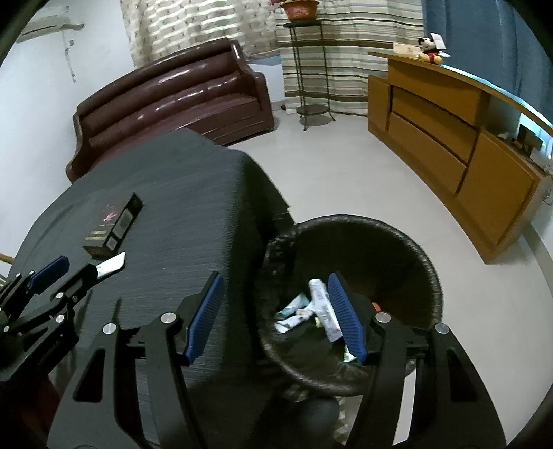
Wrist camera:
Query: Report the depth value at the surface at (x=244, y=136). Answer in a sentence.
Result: The surface at (x=244, y=136) is at a depth of 164.2 cm.
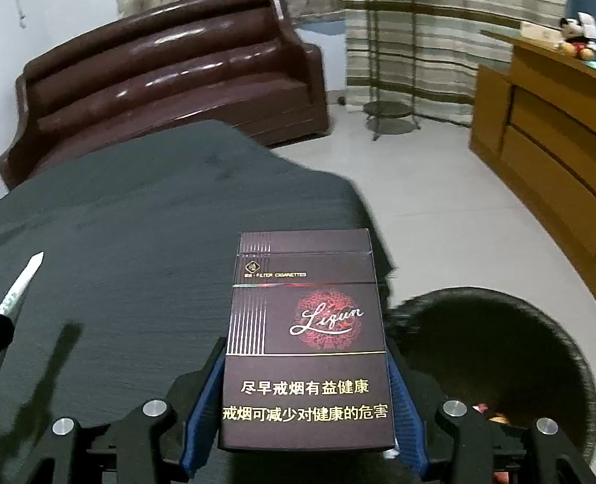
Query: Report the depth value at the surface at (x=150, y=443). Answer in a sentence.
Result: The surface at (x=150, y=443) is at a depth of 5.8 cm.
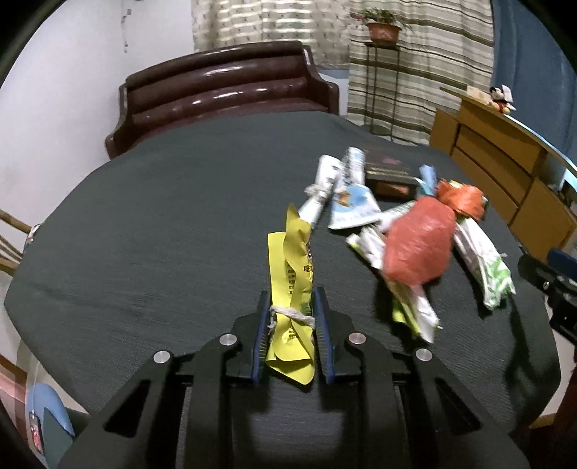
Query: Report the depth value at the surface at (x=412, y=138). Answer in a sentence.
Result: The surface at (x=412, y=138) is at a depth of 172.8 cm.
